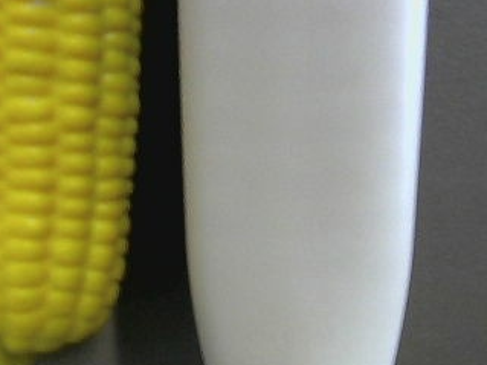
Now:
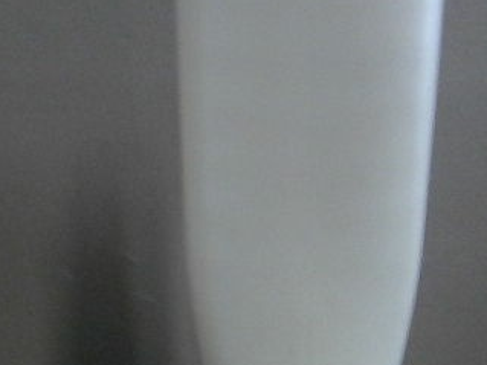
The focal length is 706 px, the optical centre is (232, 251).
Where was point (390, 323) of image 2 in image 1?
moved
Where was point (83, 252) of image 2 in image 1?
out of view
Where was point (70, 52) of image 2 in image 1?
out of view
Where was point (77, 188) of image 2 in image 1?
out of view
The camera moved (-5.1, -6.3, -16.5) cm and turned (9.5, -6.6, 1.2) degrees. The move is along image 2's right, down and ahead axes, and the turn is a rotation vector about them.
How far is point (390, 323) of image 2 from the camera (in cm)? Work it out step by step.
Same point in image 1: it moved, so can't triangulate
Depth by eye: about 15.4 cm
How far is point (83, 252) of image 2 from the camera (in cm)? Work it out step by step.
Same point in image 1: out of view, so can't triangulate
Depth by eye: about 33.8 cm
